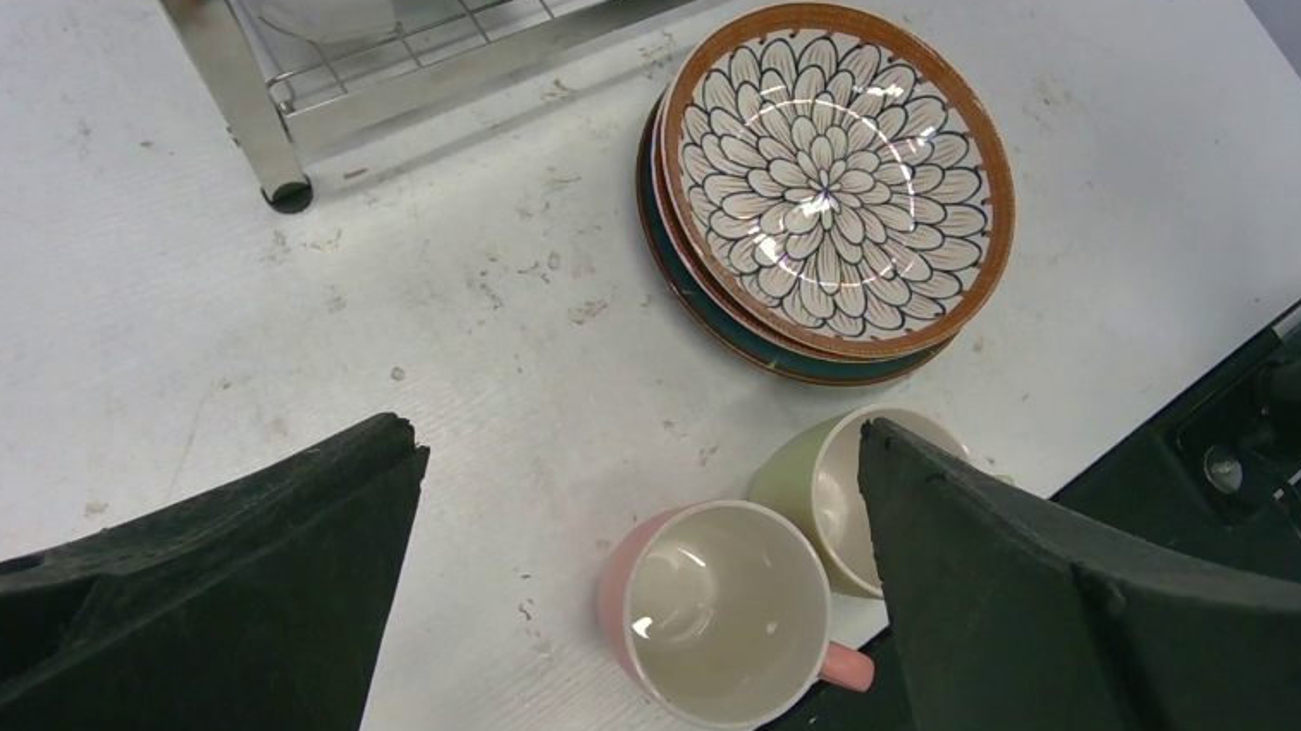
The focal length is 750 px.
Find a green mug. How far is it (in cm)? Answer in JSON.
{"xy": [802, 485], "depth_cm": 30.7}
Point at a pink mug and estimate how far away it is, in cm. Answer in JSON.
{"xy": [711, 585], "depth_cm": 36.1}
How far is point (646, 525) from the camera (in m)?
0.312
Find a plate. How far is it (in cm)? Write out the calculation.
Pixel: (828, 138)
Opposite edges: (695, 50), (977, 307)
Apparent size = sqrt((977 - 695)**2 + (307 - 50)**2) = 382 px
Physical size ~ 20.3 cm
Depth = focal length * physical size / apparent size = 750 * 20.3 / 382 = 39.9 cm
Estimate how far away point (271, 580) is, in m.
0.094
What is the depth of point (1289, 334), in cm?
52.8
